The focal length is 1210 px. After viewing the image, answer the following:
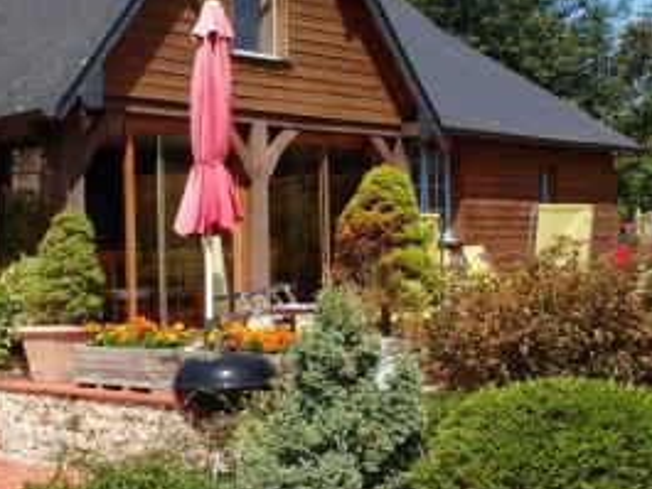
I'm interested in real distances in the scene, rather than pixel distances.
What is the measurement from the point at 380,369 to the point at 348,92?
30.5 feet

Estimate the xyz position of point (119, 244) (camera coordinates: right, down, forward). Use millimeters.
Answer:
(-2470, -1, 14418)

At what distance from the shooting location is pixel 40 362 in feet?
34.9

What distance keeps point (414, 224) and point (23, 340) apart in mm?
5169

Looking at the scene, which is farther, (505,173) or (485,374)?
(505,173)

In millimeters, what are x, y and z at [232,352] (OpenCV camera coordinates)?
(-694, 802, 8980)

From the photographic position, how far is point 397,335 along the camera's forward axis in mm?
8978

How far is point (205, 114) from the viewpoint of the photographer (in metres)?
10.9

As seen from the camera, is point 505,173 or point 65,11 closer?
point 65,11

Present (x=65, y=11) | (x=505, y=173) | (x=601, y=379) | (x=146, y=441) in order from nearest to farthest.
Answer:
(x=601, y=379) < (x=146, y=441) < (x=65, y=11) < (x=505, y=173)

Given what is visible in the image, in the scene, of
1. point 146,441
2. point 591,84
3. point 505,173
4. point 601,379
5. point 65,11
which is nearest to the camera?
point 601,379

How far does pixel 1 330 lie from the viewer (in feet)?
38.9

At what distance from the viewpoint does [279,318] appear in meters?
12.5

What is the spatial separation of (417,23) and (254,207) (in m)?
9.78

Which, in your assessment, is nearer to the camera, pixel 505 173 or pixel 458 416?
pixel 458 416

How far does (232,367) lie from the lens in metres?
8.11

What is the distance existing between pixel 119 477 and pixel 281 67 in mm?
9203

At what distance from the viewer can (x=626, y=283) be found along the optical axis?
25.6 ft

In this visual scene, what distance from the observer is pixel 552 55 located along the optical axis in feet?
109

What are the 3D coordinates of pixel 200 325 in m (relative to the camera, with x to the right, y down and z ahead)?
(-1.49, 0.96, 14.33)

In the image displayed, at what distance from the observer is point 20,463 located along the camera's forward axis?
9791mm

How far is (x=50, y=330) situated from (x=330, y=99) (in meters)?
6.01

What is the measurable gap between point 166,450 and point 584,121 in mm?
16769
